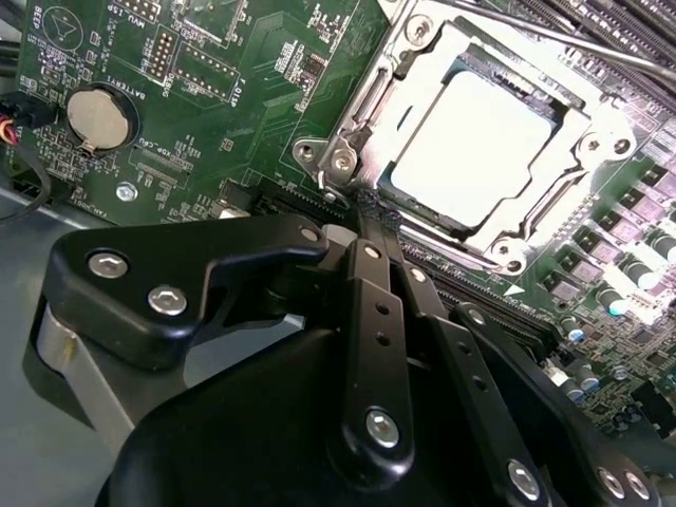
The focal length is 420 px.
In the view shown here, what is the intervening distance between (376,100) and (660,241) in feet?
0.403

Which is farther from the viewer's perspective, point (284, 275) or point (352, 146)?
point (352, 146)

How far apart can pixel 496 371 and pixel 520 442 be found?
0.030 metres

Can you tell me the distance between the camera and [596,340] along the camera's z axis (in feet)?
0.612

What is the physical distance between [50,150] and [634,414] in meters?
0.280

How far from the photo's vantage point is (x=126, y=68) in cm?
13.5

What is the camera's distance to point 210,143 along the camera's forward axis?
0.147 m

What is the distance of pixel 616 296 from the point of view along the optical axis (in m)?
0.167

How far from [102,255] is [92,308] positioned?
12 millimetres

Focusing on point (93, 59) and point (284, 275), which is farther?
point (93, 59)

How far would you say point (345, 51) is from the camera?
13.1 centimetres

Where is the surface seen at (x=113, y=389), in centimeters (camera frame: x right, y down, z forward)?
(-3.4, 2.1, 6.4)

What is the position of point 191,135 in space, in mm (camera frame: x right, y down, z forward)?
(-50, -40, 146)

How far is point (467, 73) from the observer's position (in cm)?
12.6

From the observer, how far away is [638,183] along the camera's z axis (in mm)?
150

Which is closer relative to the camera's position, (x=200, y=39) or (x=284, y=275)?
(x=284, y=275)

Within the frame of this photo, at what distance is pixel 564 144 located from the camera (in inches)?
5.40
